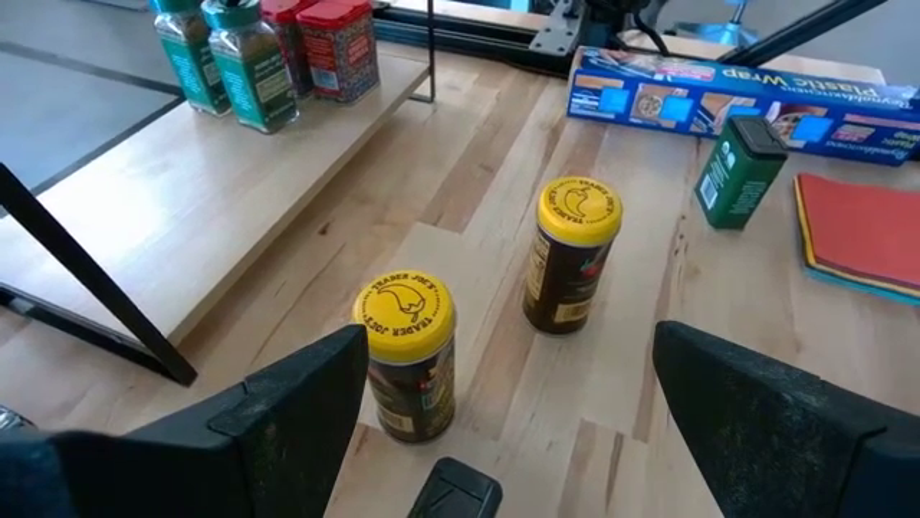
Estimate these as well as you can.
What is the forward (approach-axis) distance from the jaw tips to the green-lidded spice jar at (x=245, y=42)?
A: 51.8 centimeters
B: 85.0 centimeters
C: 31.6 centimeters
C: 31.6 centimeters
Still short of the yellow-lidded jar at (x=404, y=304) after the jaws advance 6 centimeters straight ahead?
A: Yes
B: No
A: Yes
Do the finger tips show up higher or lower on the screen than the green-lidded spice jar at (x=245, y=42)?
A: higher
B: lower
B: lower
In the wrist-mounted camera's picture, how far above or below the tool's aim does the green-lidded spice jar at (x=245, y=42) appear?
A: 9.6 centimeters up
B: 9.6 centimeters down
A: 9.6 centimeters up
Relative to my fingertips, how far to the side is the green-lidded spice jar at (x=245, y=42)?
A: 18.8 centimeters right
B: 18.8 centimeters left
B: 18.8 centimeters left
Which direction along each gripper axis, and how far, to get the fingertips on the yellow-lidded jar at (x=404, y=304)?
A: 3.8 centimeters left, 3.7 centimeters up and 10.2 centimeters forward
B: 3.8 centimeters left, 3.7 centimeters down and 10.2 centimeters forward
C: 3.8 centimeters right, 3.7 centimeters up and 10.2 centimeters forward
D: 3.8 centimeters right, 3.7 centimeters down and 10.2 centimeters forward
B: 3.8 centimeters left, 3.7 centimeters down and 10.2 centimeters forward
